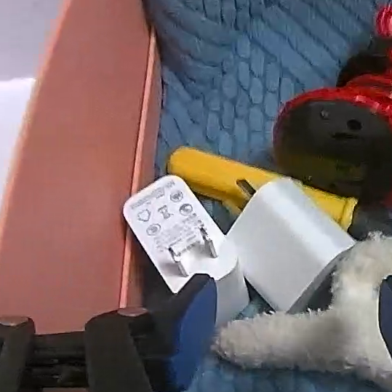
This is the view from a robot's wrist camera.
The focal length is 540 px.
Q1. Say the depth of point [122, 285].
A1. 20.4 cm

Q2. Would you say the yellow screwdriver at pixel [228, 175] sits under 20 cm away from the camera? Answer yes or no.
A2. no

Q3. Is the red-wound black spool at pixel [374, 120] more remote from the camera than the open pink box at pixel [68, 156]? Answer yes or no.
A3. yes

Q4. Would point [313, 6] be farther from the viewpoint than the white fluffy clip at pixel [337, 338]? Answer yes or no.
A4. yes

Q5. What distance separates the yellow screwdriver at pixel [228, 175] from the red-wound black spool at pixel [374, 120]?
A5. 7.0 cm

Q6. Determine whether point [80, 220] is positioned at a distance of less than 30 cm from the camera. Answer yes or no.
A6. yes

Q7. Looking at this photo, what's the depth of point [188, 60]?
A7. 28.1 cm

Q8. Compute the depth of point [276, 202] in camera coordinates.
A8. 20.7 cm

